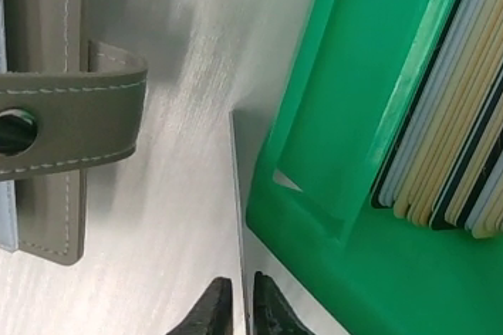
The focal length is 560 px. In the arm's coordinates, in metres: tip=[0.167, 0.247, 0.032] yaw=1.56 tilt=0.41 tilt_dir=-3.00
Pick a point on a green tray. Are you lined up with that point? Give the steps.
Green tray: at (466, 320)
Going straight down, the gripper lands at: (248, 246)
Offset right in the picture ≈ 0.044 m
Offset up in the picture ≈ 0.021 m (as if seen from straight overhead; perspective puts the point's pixel below the landing spot)
Picture right, in the arm's axes = (cos(yaw), sin(yaw)) = (cos(1.56), sin(1.56)) = (0.011, 1.000)
Picture up, in the arm's axes = (-sin(yaw), cos(yaw)) = (-1.000, 0.011)
Move = offset right × picture right + offset up × picture up = 0.044 × (0.011, 1.000) + 0.021 × (-1.000, 0.011) = (-0.021, 0.044) m
Goal = tip + move = (0.167, 0.247) + (-0.021, 0.044) = (0.146, 0.291) m
Distance to move = √((-0.021)² + 0.044²) = 0.049 m
Lined up (within 0.02 m)? 0.049 ≥ 0.02, so no
